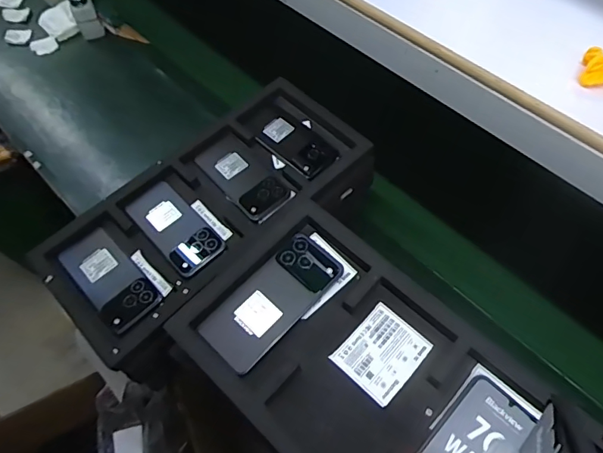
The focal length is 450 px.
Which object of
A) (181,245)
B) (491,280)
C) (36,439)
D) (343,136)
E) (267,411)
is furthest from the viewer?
(36,439)

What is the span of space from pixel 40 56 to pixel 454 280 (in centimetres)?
111.7

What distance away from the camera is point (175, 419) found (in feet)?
3.227

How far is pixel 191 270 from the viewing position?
630mm

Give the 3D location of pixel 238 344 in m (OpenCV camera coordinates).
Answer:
(-0.066, 0.124, 0.476)

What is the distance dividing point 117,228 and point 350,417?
43.6cm

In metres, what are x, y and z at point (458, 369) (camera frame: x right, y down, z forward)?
(0.160, 0.146, 0.450)

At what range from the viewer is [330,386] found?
1.500ft

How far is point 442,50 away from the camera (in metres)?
0.486

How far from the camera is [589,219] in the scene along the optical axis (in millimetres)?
776

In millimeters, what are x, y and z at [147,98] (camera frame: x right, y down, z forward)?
(-357, -298, 1062)

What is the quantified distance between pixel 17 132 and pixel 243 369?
841 mm

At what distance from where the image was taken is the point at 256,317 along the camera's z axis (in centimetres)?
49.1

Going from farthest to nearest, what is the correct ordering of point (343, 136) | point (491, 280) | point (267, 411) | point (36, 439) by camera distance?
1. point (36, 439)
2. point (491, 280)
3. point (343, 136)
4. point (267, 411)

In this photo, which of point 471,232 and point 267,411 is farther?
point 471,232

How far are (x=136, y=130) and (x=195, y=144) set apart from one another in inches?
13.76

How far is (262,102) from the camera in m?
0.791

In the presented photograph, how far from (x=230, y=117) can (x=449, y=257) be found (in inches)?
19.26

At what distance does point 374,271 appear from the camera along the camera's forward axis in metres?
0.493

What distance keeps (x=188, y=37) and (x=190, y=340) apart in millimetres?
815

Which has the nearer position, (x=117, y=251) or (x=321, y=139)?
(x=117, y=251)

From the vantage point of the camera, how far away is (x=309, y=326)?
1.605 feet

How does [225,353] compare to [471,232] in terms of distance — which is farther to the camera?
[471,232]
